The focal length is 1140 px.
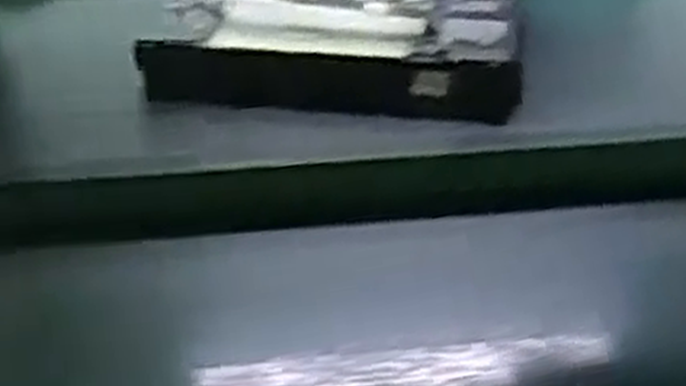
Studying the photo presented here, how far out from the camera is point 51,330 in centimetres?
89.5

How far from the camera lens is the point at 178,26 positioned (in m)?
0.746

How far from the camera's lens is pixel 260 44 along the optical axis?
28.12 inches

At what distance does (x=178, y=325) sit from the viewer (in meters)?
0.966

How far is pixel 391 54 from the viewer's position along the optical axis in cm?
69.6

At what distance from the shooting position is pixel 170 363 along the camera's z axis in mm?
964

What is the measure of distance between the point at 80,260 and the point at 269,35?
11.03 inches

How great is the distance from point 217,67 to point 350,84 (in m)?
0.084

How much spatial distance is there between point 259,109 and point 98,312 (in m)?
0.257

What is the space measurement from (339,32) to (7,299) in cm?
32.7

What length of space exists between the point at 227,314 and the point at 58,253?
0.561ft

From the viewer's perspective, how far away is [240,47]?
2.346 ft

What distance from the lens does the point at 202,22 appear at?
2.438 feet

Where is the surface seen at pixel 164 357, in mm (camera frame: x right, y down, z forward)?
(-144, 135, 962)

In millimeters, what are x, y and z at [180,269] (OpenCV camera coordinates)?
(-132, 62, 963)

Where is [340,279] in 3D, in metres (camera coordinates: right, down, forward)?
(-0.001, 0.078, 1.038)

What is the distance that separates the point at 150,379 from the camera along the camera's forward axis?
0.955 meters

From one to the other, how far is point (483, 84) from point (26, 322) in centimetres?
39.9
